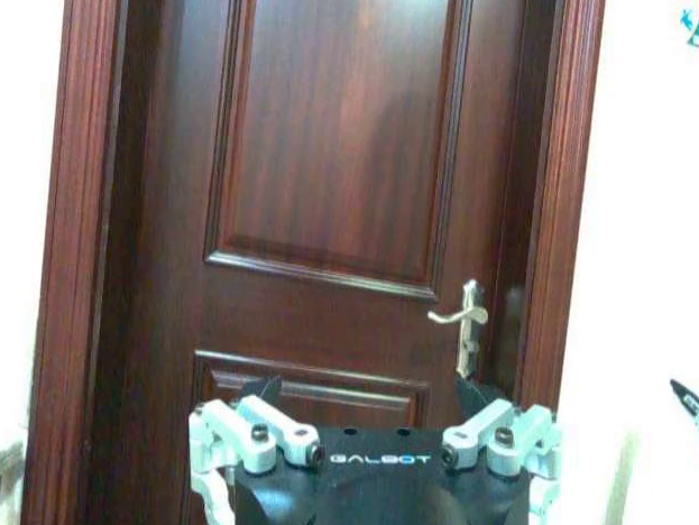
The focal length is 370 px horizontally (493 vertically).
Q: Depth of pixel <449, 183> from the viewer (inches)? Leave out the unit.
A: 27.7
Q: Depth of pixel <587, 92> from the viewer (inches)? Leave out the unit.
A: 23.9
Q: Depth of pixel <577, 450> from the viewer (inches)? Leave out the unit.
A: 25.1
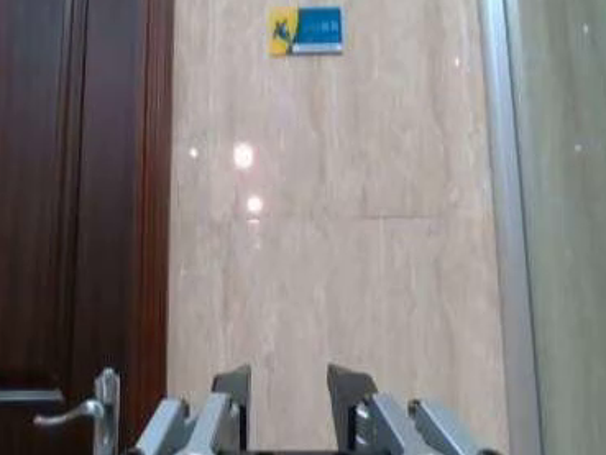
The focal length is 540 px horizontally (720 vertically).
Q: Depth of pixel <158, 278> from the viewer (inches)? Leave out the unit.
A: 30.6
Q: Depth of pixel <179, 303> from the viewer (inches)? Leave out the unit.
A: 31.3
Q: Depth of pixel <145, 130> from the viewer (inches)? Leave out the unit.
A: 32.2
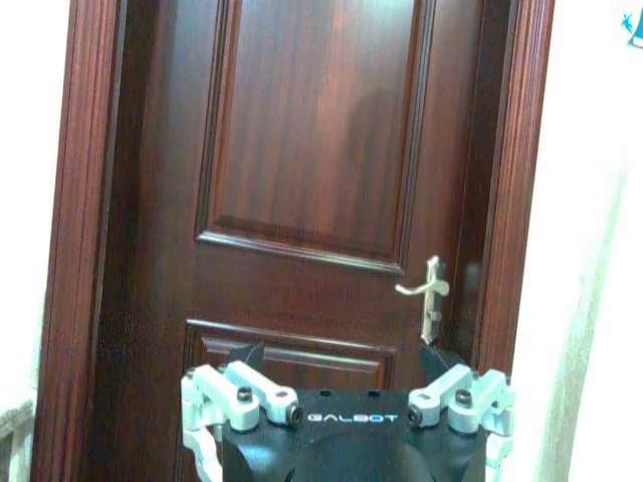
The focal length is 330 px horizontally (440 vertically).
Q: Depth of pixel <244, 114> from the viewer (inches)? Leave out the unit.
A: 25.8
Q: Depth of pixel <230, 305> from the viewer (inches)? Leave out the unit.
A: 25.9
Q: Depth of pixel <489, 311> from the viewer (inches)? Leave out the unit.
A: 24.0
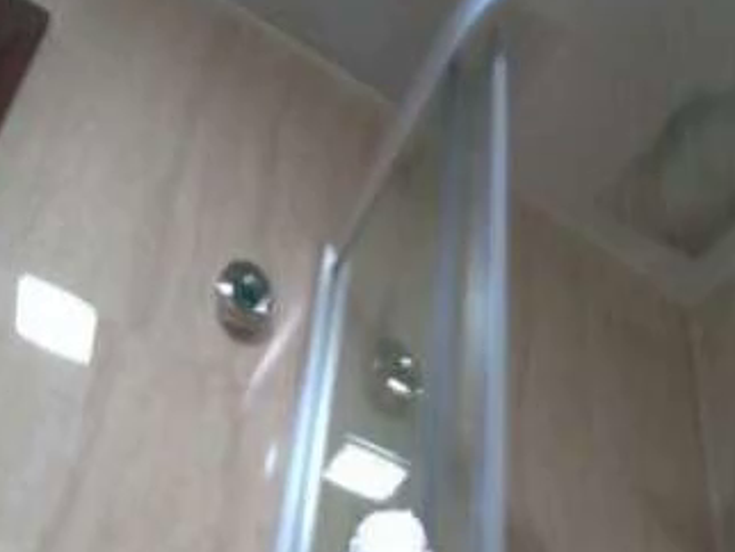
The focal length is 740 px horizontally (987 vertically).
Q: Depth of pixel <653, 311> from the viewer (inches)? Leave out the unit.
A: 65.4
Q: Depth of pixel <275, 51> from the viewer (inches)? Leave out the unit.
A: 57.1
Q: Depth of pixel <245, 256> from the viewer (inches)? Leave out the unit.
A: 48.2
